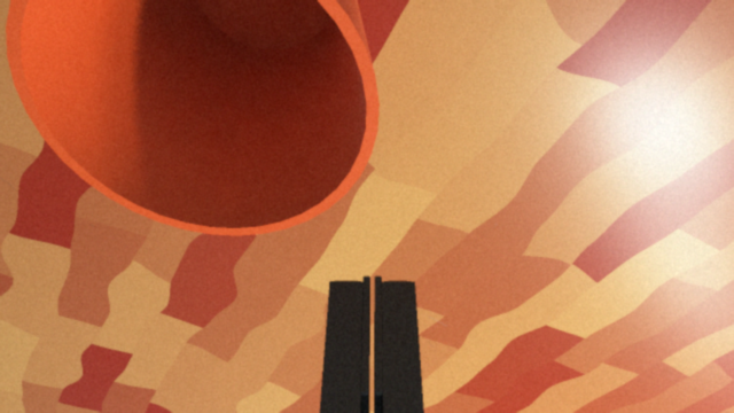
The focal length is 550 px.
Question: What's the camera's distance to point (329, 115)?
Options: 330 mm | 168 mm
Answer: 168 mm

Question: Please tell me the depth of point (23, 180) as seen from the camera.
Options: 268 mm | 438 mm | 164 mm
Answer: 268 mm

Question: If I drew a straight line from point (693, 64) to point (23, 180), how long would it be?
Options: 303 mm | 156 mm
Answer: 303 mm

Question: Which is farther away in this picture, the cup at (202, 103) or point (0, 404)?
Options: point (0, 404) | the cup at (202, 103)
Answer: point (0, 404)

